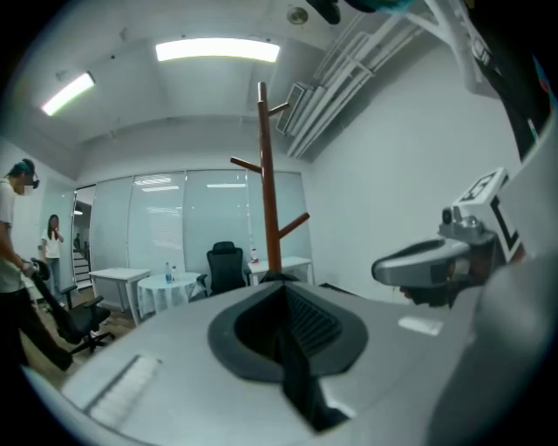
Q1. How far apart are point (x=354, y=138) and point (x=336, y=167) in real space, point to point? Answer in feet. Leave out the unit.
A1. 1.8

Q2. Say the depth of point (x=336, y=167). Answer in feet. Leave out the unit.
A2. 6.8

Q3. So how far away from us is point (x=252, y=118) in this picture? Answer in feet. Leave out the unit.
A3. 7.7

Q4. How far off is point (x=248, y=147) from whoever took this picture? Answer in feet. Leave out the unit.
A4. 7.7

Q5. How far are point (x=248, y=147) and point (x=336, y=118) from each other? Answer in feet. Leave out the unit.
A5. 5.7

Q6. Tell me the distance between point (x=214, y=177) and point (x=252, y=118). Answer in feet. Leave out the unit.
A6. 5.0

